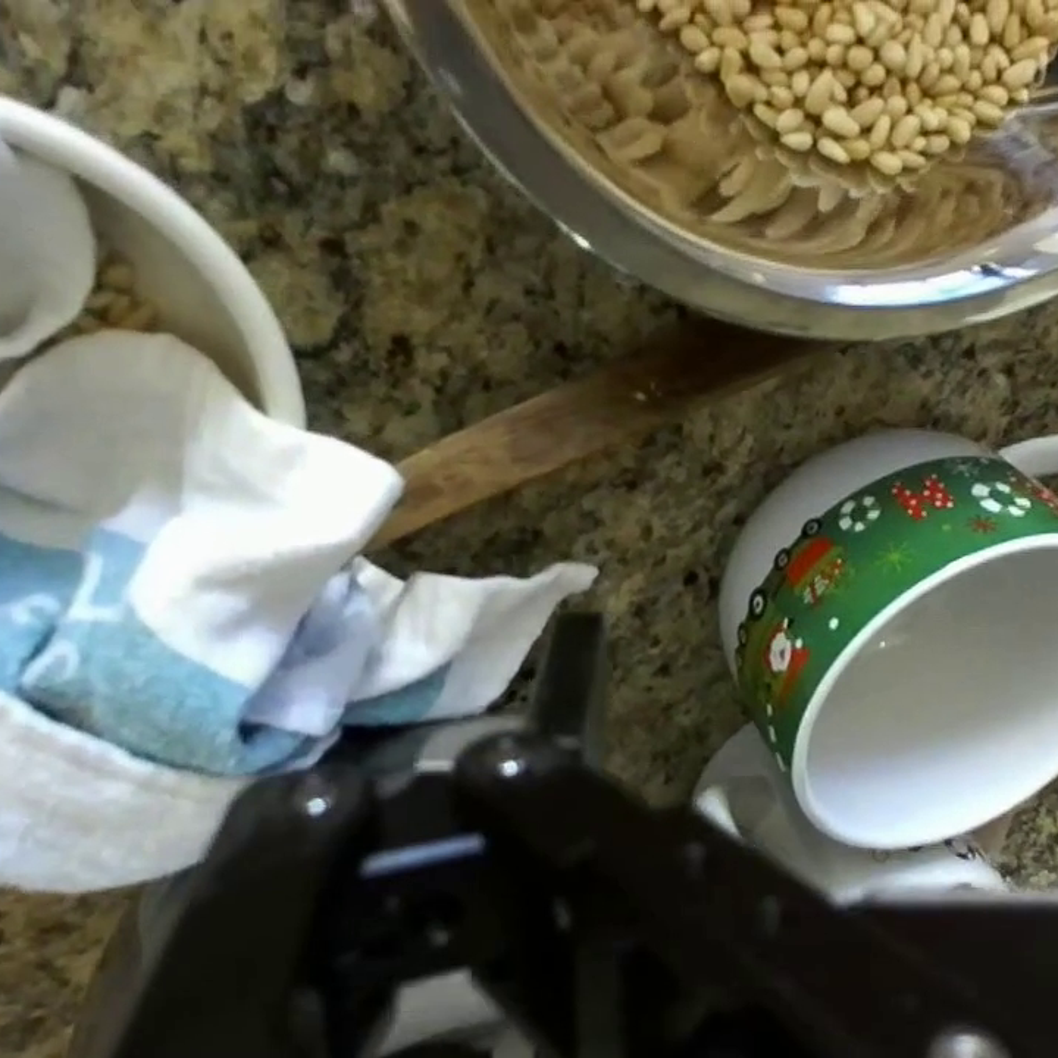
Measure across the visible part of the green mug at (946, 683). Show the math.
Real size: about 13.0 cm
Edges: (939, 842), (958, 438)
Size in pixels = sqrt((958 - 939)^2 + (842 - 438)^2) = 404 px
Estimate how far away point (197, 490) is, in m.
0.22
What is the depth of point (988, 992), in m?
0.08
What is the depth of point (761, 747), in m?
0.39
